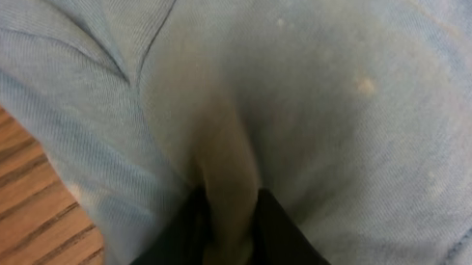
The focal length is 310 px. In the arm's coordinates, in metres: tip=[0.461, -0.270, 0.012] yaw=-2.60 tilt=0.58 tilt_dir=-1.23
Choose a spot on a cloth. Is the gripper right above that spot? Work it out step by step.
Cloth: pixel (291, 56)
Going straight down, the gripper lands at: (225, 199)
Offset right in the picture ~ 0.022 m
Offset up in the picture ~ 0.048 m
Picture right, in the arm's axes = (cos(yaw), sin(yaw)) = (cos(-2.60), sin(-2.60)) = (-0.857, -0.516)
Picture up, in the arm's axes = (-sin(yaw), cos(yaw)) = (0.516, -0.857)
Move = offset right * picture right + offset up * picture up = 0.022 * (-0.857, -0.516) + 0.048 * (0.516, -0.857) = (0.006, -0.052) m
Target = tip + move = (0.461, -0.270) + (0.006, -0.052) = (0.467, -0.322) m
Length of the move = sqrt(0.006**2 + (-0.052)**2) = 0.052 m
Lined up (within 0.02 m)? 0.052 >= 0.02, so no
